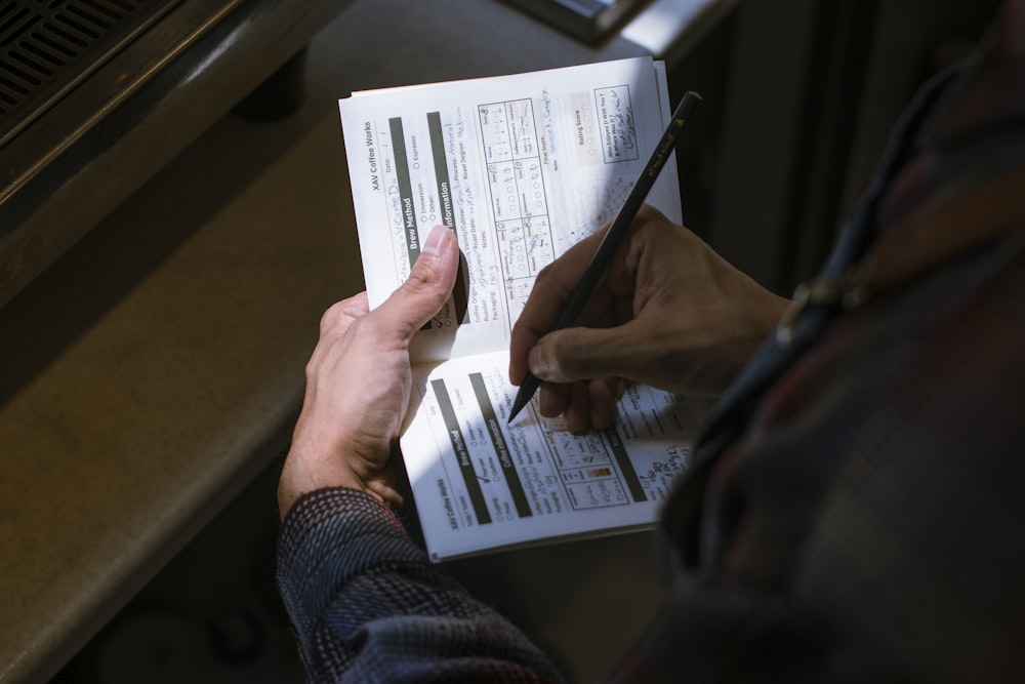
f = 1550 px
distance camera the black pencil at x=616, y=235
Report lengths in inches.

around 29 inches

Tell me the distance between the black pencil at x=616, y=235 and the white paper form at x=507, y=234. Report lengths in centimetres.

around 5 centimetres

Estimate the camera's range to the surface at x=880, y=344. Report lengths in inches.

around 18 inches

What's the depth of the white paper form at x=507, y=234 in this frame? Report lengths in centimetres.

around 75 centimetres

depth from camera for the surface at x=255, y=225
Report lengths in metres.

around 0.84 metres

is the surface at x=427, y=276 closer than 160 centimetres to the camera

yes

